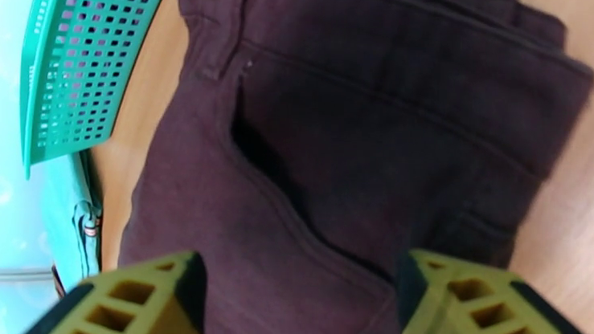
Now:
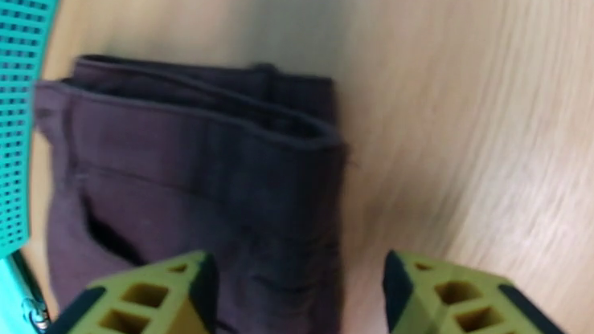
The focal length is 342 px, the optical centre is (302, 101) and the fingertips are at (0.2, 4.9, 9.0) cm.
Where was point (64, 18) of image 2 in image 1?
out of view
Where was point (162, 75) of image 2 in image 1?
out of view
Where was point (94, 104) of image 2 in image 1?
out of view
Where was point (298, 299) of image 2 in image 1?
[506, 243]
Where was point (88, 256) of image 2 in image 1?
[214, 163]
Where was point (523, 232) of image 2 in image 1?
out of view
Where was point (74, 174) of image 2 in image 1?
[234, 62]
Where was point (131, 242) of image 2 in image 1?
[281, 154]
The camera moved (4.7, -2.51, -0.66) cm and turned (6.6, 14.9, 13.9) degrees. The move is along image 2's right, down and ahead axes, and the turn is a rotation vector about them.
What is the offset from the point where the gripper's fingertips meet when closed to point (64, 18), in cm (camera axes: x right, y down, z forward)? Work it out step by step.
Match in image 1: out of view, so can't triangulate
Depth by eye ≈ 22.0 cm
Right of the camera ≈ -19.8 cm
Down from the camera ≈ -7.0 cm
From the fingertips = (right, down, depth) − fingertips = (-19.8, -7.0, 22.0) − (0.2, 4.9, 9.0) = (-20.0, -11.9, 13.0) cm
Between the fingers? no
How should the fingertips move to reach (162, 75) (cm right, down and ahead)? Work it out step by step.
Match in image 1: out of view, so can't triangulate
Depth by eye ≈ 13.8 cm
Right of the camera ≈ -6.1 cm
Down from the camera ≈ -1.1 cm
From the fingertips = (right, down, depth) − fingertips = (-6.1, -1.1, 13.8) − (0.2, 4.9, 9.0) = (-6.3, -6.0, 4.8) cm
Between the fingers? no
